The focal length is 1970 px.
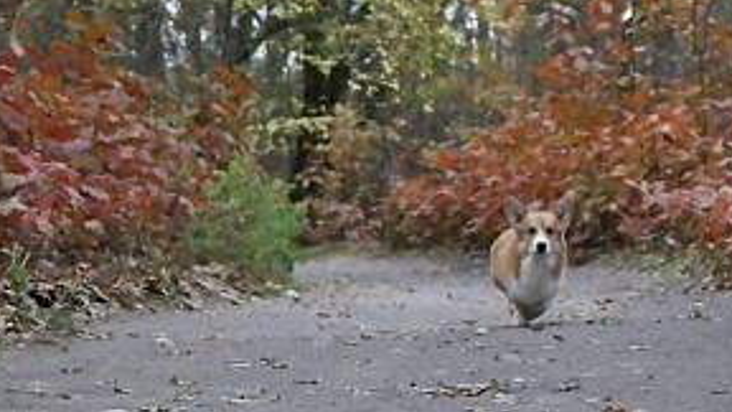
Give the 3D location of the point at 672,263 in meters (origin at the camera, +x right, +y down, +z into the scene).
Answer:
(3.06, 0.57, 19.55)

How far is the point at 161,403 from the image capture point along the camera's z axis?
957 centimetres

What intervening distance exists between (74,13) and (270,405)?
736cm

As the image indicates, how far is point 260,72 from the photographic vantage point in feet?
150

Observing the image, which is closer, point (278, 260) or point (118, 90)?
point (118, 90)

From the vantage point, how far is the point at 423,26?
28.7 m

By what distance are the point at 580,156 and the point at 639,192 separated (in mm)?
1180

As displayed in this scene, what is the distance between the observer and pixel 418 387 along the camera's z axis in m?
10.0

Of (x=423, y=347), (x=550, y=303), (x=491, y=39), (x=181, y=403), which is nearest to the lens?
(x=181, y=403)

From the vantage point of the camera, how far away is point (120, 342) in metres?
12.8

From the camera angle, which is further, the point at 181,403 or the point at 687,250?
the point at 687,250

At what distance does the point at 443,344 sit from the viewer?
1269cm

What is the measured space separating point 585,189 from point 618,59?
1.70m

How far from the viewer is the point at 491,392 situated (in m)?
9.64

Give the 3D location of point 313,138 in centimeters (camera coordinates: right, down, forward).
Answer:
(-84, -109, 3200)

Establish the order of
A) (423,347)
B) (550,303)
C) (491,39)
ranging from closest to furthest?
(423,347)
(550,303)
(491,39)

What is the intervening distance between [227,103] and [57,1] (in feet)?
6.81

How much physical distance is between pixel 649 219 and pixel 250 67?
1004 inches

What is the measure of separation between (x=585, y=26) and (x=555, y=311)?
36.7 ft

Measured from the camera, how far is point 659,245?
70.5 feet

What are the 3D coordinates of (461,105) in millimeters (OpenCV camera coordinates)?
(1851, -1951, 38275)

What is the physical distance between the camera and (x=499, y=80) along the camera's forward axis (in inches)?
1064
